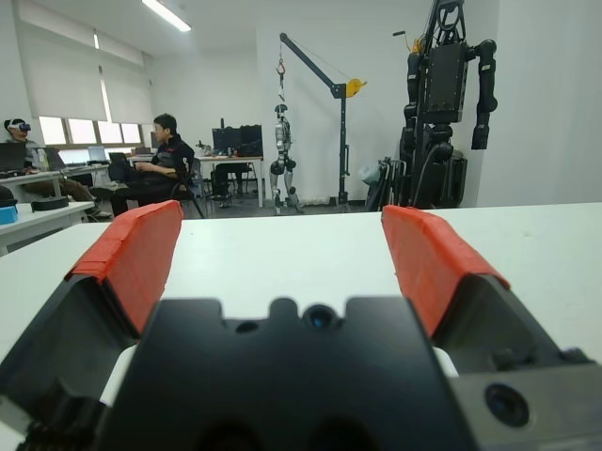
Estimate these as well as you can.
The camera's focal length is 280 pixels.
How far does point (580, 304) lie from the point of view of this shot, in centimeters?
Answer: approx. 28.2 cm
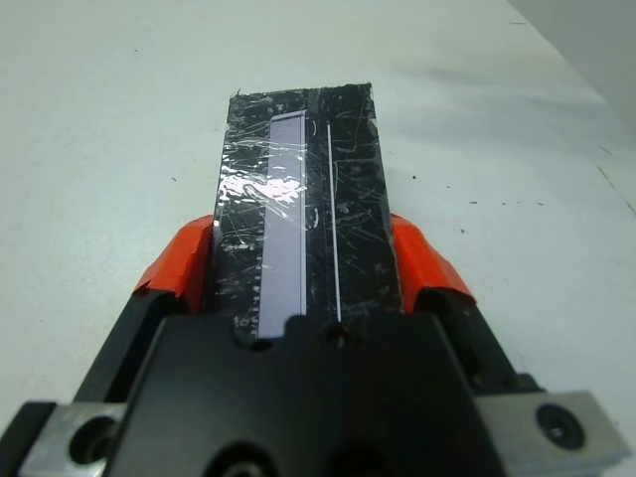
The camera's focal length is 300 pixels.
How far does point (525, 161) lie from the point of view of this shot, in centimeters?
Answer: approx. 17.5 cm
